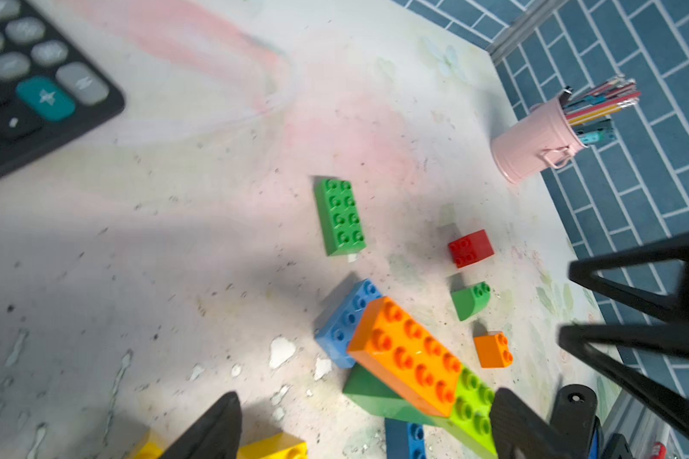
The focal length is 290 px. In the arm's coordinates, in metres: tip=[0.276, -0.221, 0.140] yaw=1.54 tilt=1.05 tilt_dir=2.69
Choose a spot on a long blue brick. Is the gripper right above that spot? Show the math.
Long blue brick: pixel (334, 335)
Going straight down, the gripper lands at: (252, 386)
Error right in the picture: about 0.046 m
Error up in the picture: about 0.030 m
Picture right, in the arm's axes = (cos(yaw), sin(yaw)) = (cos(1.54), sin(1.54)) = (0.031, 1.000)
Picture up, in the arm's axes = (-sin(yaw), cos(yaw)) = (-1.000, 0.031)
Move = error right * picture right + error up * picture up = 0.046 * (0.031, 1.000) + 0.030 * (-1.000, 0.031) = (-0.029, 0.047) m
Target = tip + move = (0.276, -0.221) + (-0.029, 0.047) = (0.247, -0.174) m
Length of the move = sqrt((-0.029)^2 + 0.047^2) = 0.055 m
Lined up (within 0.02 m)? 0.055 >= 0.02, so no
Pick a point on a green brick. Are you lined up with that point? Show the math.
Green brick: pixel (334, 193)
Going straight down, the gripper lands at: (252, 386)
Error right in the picture: about 0.042 m
Error up in the picture: about 0.145 m
Picture right, in the arm's axes = (cos(yaw), sin(yaw)) = (cos(1.54), sin(1.54)) = (0.031, 1.000)
Picture up, in the arm's axes = (-sin(yaw), cos(yaw)) = (-1.000, 0.031)
Move = error right * picture right + error up * picture up = 0.042 * (0.031, 1.000) + 0.145 * (-1.000, 0.031) = (-0.144, 0.046) m
Target = tip + move = (0.276, -0.221) + (-0.144, 0.046) = (0.132, -0.175) m
Length of the move = sqrt((-0.144)^2 + 0.046^2) = 0.151 m
Lined up (within 0.02 m)? 0.151 >= 0.02, so no
